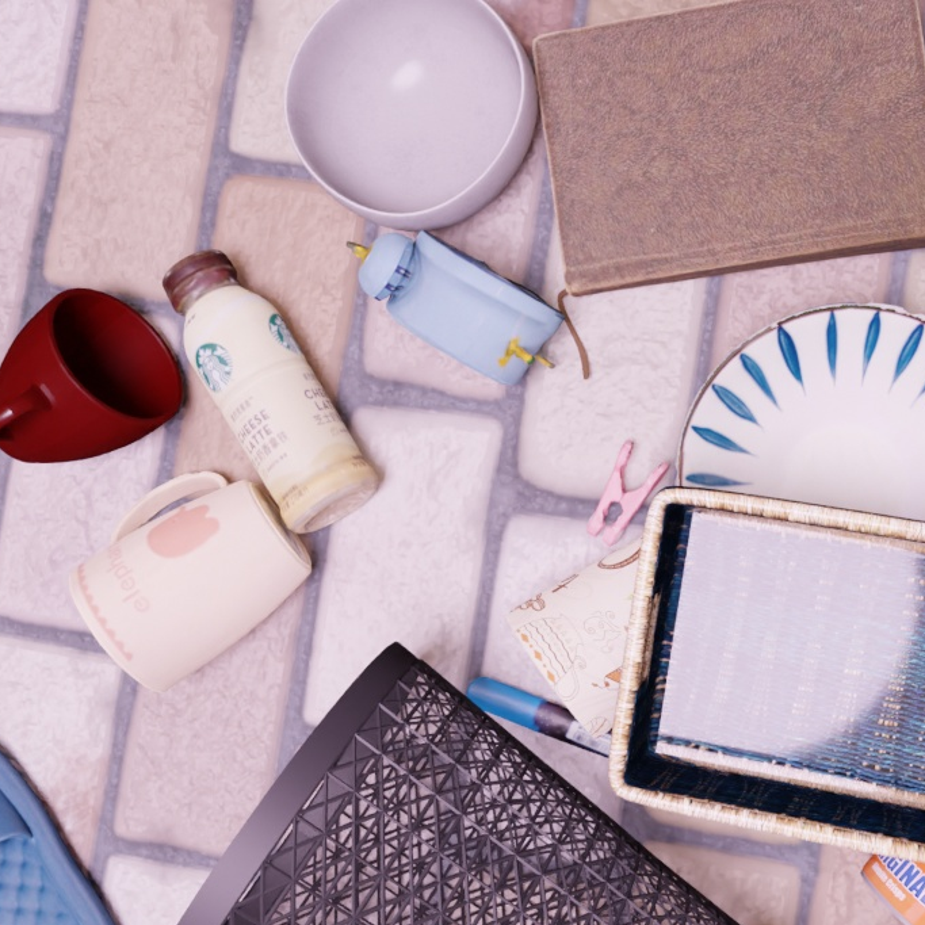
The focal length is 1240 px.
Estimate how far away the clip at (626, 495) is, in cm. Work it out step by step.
Edges: (662, 463), (609, 545)
Real size ≈ 5.4 cm
Apparent size = √((662 - 609)² + (545 - 463)²) = 98 px
Depth = focal length × real size / apparent size = 1240 × 5.4 / 98 = 68.3 cm
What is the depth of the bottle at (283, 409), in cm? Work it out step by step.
Edges: (185, 256), (342, 519)
Real size ≈ 17.0 cm
Apparent size = √((342 - 185)² + (519 - 256)²) = 306 px
Depth = focal length × real size / apparent size = 1240 × 17.0 / 306 = 68.9 cm
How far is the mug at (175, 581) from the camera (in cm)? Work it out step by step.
Edges: (94, 639), (273, 506)
Real size ≈ 12.3 cm
Apparent size = √((273 - 94)² + (639 - 506)²) = 223 px
Depth = focal length × real size / apparent size = 1240 × 12.3 / 223 = 68.4 cm
